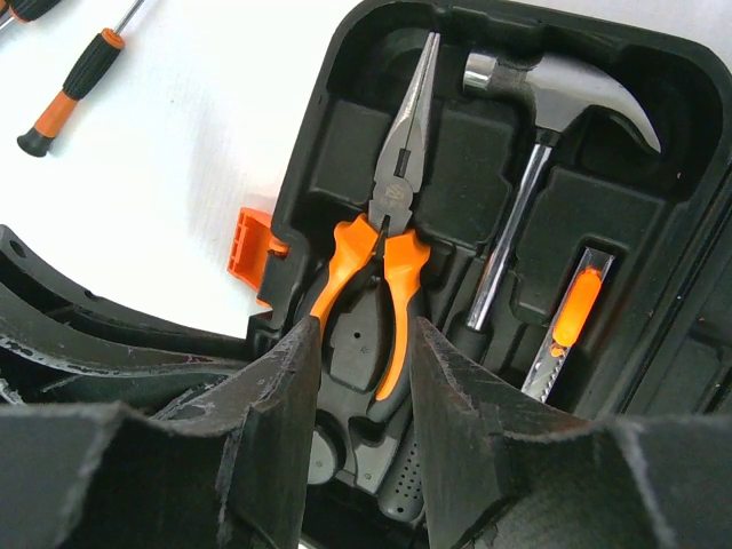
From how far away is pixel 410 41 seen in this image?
0.18 metres

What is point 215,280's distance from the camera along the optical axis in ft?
0.82

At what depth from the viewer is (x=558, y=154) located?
162 millimetres

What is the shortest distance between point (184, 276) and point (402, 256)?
14.4cm

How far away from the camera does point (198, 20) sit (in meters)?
0.23

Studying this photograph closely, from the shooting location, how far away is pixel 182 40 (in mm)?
231

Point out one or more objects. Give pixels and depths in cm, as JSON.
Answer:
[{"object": "steel-head hammer", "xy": [536, 170], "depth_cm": 16.2}]

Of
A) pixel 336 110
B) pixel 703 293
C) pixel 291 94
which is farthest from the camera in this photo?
pixel 291 94

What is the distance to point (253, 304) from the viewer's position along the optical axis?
24.6cm

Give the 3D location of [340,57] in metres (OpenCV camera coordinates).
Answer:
(-0.012, -0.087, 0.179)

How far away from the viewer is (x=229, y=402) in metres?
0.08

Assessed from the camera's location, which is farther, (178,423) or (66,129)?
(66,129)

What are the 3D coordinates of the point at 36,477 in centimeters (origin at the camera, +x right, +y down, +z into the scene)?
(-2.4, 1.4, 3.1)

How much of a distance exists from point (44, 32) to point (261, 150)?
0.16 meters

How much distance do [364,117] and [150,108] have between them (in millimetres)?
140

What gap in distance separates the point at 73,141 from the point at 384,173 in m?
0.21

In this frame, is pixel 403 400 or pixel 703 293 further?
pixel 403 400

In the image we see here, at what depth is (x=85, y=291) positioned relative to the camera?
17.9cm
